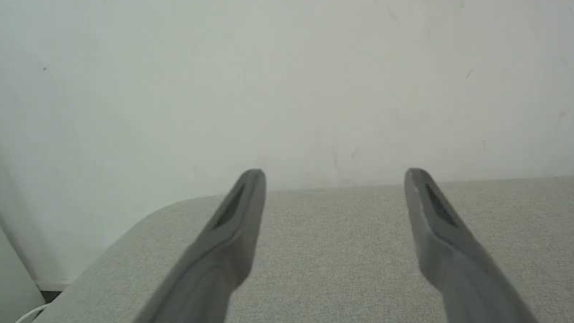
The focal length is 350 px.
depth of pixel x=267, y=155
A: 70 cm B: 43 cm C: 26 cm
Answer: A: 70 cm
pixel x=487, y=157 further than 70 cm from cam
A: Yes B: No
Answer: B: No
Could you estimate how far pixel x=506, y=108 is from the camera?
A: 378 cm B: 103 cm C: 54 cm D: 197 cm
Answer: C: 54 cm
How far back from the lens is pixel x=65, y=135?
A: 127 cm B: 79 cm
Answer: B: 79 cm
